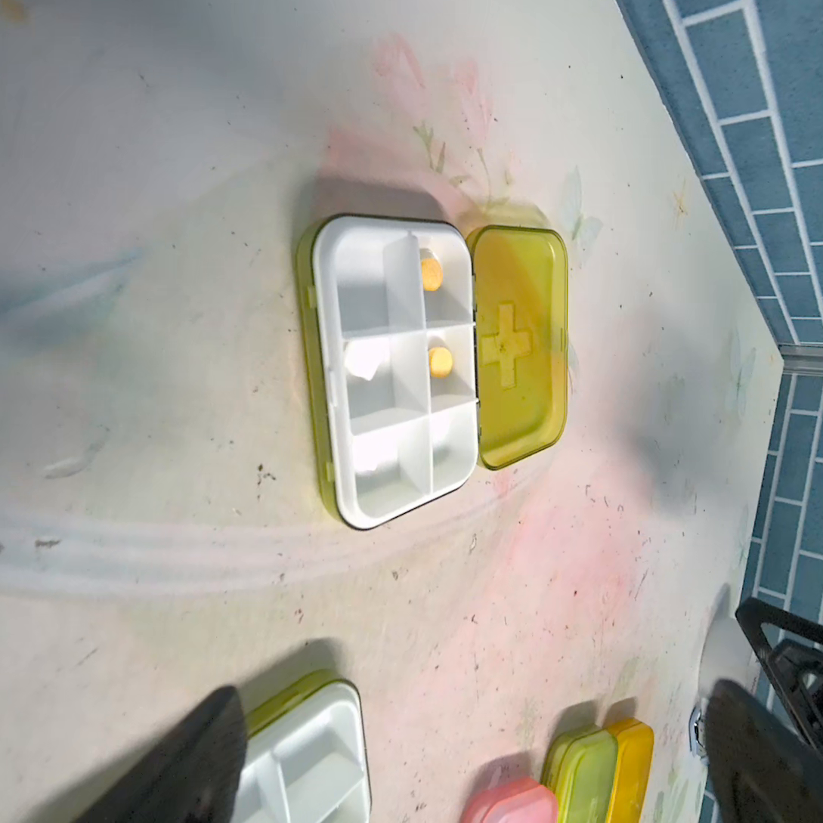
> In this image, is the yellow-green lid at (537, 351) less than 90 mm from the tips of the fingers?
Nope.
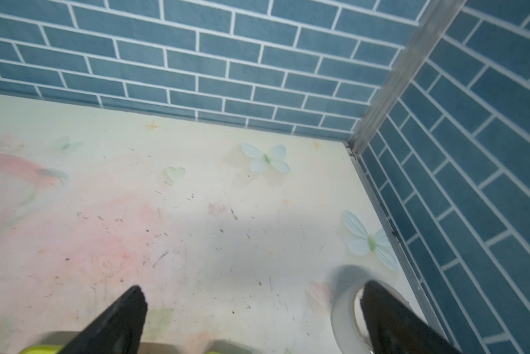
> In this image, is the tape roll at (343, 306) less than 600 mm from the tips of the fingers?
Yep.
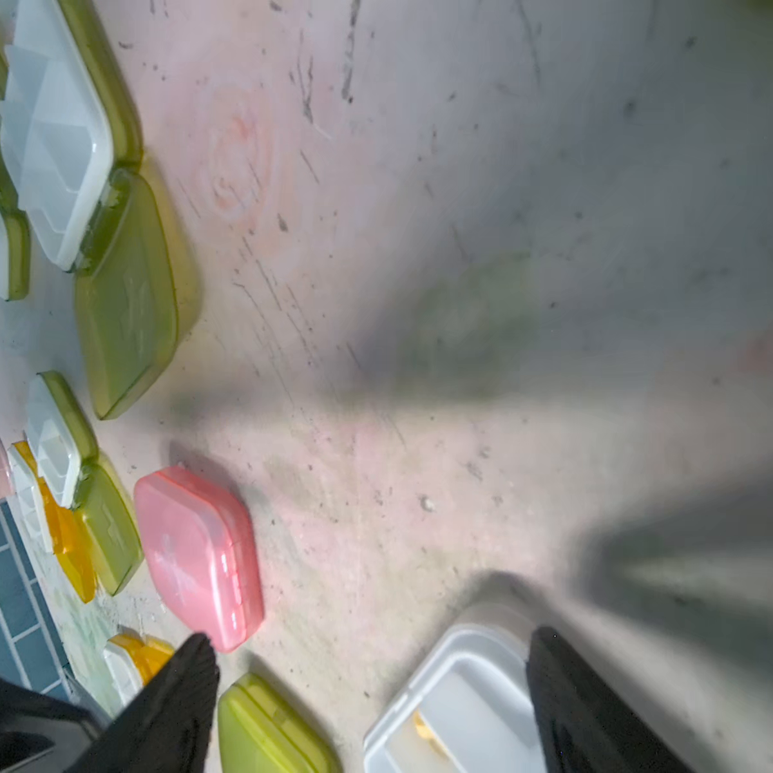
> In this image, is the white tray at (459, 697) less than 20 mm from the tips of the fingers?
Nope.
